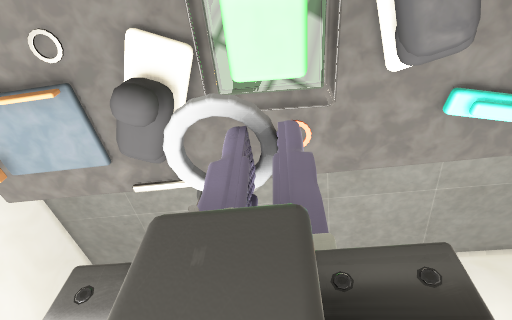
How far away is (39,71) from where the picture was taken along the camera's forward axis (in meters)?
0.589

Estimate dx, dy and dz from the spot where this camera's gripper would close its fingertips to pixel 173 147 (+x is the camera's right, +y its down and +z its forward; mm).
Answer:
(-49, 1, 0)

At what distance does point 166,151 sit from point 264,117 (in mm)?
56

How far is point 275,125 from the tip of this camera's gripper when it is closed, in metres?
0.482

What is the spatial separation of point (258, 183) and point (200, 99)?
0.057m

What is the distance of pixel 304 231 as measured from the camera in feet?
0.166

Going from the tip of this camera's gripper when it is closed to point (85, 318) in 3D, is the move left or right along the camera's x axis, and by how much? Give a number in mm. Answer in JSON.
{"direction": "left", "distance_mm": 43}

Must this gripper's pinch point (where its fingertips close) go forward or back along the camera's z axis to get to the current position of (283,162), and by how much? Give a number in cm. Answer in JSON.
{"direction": "back", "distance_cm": 3.8}

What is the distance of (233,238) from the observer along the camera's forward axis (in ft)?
0.168

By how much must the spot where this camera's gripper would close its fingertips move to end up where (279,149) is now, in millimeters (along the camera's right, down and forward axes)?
(5, 3, -30)

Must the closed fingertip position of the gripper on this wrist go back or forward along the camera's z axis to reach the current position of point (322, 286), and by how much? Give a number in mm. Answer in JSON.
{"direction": "back", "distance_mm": 93}

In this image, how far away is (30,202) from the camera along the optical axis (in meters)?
1.793

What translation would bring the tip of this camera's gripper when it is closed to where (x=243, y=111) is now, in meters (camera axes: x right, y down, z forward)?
(-0.011, -0.016, -0.014)

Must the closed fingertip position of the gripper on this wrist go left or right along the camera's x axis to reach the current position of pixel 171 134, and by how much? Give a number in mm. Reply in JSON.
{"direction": "left", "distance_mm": 48}

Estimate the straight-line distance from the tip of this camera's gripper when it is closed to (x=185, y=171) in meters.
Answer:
0.047

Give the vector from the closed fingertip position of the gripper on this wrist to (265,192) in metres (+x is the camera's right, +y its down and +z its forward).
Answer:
(0.050, 0.198, 1.602)

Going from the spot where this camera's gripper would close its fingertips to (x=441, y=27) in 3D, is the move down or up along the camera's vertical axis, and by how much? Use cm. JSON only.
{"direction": "up", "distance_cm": 17.5}

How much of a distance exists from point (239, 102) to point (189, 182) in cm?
5.8

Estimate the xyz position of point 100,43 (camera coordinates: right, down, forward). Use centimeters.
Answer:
(-28.6, -21.4, 55.2)

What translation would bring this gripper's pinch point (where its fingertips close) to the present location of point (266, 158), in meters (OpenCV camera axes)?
(0.000, 0.006, 0.001)
